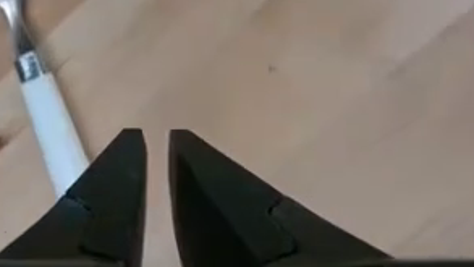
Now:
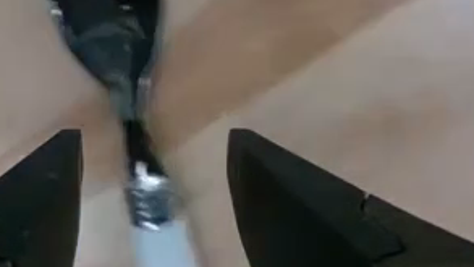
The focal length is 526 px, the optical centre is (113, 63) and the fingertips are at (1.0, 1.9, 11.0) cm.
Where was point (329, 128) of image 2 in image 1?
[129, 12]
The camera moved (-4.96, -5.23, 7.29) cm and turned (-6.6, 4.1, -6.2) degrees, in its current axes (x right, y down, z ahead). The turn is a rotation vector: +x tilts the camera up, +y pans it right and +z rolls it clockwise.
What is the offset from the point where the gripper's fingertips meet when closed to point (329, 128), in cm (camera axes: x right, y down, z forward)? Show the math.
In image 1: (129, 12)
Lens distortion: small
With the camera's turn undone = (129, 12) rotated by (6.6, -4.1, 6.2) degrees = (100, -50)
Shift in x = 100 - 329 = -229 px
Pixels from centre = 100 - 113 = -13 px
Depth = (focal length * move right - pixels from centre * move ahead) / shift = (526 * (-4.96) - (-13) * 7.29) / (-229) = (-2608.96 - (-94.77)) / (-229) = -2514.19 / (-229) = 11.0 cm
Right of the camera = (x - centre x) * depth / focal length = (329 - 113) * 11.0 / 526 = 4.5 cm
Down from the camera = (y - centre y) * depth / focal length = (128 - 63) * 11.0 / 526 = 1.4 cm
Offset = (right, down, depth) - fingertips = (4.5, 1.4, 11.0) - (1.0, 1.9, 11.0) = (3.5, -0.5, 0.0) cm
Between the fingers? maybe
